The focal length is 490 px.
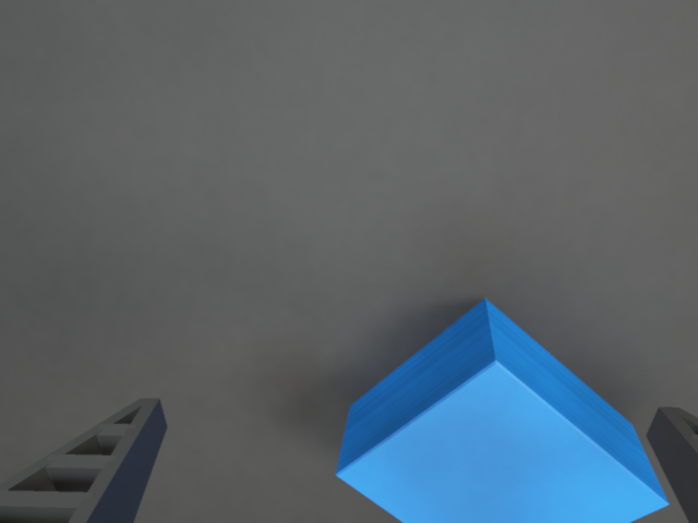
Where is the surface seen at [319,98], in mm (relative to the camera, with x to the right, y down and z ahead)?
(-12, -64, 193)

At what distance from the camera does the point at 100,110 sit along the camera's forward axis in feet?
0.686

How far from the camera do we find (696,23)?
6.41 inches

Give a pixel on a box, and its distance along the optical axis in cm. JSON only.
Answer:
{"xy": [494, 436], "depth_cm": 19.8}

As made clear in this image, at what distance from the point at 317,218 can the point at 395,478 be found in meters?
0.120

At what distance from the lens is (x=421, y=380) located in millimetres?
218

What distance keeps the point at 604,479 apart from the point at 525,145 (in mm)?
138

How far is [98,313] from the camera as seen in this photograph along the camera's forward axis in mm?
262

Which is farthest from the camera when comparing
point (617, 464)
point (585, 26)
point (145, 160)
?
point (145, 160)

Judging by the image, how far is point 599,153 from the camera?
18.6cm

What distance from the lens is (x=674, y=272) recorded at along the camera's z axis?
20.3 cm

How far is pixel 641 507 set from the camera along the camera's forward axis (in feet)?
0.668

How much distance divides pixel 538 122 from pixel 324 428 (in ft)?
0.627

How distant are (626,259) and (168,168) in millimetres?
198

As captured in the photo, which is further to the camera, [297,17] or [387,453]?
[387,453]

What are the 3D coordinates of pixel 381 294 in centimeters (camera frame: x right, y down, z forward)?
(1.5, 1.5, 22.9)

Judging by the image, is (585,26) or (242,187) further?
(242,187)

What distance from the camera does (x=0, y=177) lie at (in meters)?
0.232
